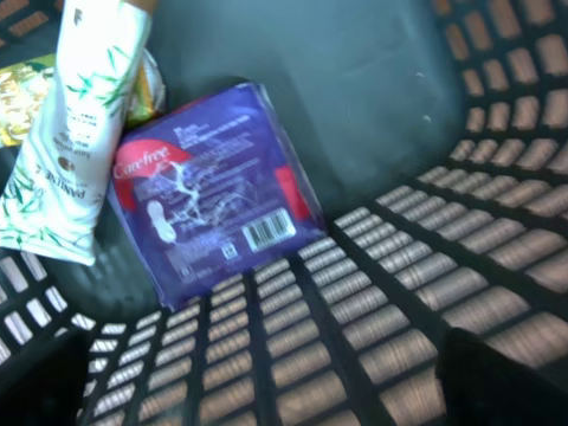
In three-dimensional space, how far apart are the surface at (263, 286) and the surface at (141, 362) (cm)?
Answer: 8.9
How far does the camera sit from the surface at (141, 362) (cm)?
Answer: 23.1
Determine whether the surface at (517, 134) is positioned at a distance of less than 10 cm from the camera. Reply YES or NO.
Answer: NO
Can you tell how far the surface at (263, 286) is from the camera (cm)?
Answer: 25.2
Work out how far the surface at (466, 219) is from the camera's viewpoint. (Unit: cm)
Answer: 21.4
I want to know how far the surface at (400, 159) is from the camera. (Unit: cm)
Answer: 32.0
